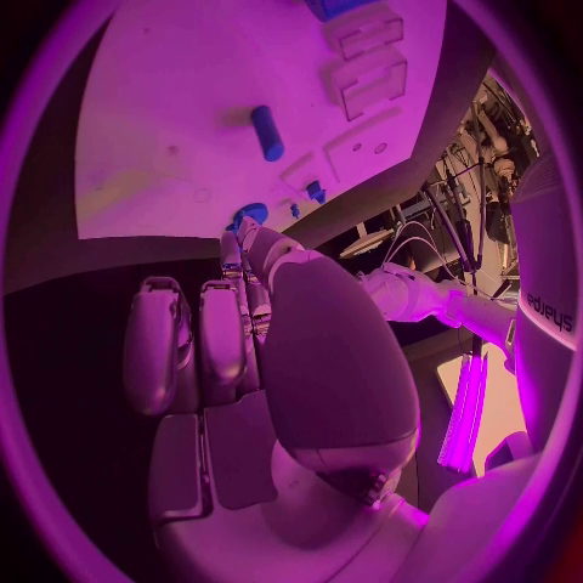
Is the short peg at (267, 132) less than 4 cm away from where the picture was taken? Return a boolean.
False
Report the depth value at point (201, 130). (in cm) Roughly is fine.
About 10 cm from the camera.
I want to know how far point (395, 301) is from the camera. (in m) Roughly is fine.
Around 0.30 m.
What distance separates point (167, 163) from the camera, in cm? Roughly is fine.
11 cm from the camera.
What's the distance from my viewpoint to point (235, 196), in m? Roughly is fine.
The camera is 0.21 m from point (235, 196).
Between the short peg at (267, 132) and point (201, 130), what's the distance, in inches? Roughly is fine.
Around 2 in.
